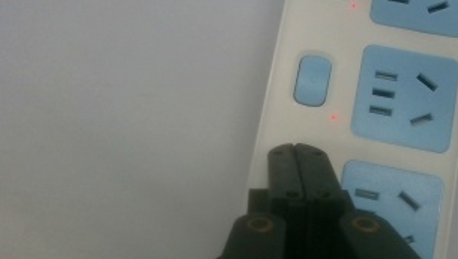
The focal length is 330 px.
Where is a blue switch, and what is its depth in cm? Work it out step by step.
Location: (313, 80)
Edges: (308, 104), (317, 55)
Apparent span = sqrt((317 - 308)^2 + (104 - 55)^2) = 50 px
Physical span ≈ 1.9 cm
Distance from the camera = focal length * physical span / apparent span = 330 * 1.9 / 50 = 12.5 cm
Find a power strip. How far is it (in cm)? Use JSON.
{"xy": [398, 97], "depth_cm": 11.6}
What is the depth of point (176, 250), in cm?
14.0
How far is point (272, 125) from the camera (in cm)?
11.8
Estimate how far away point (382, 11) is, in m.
0.120
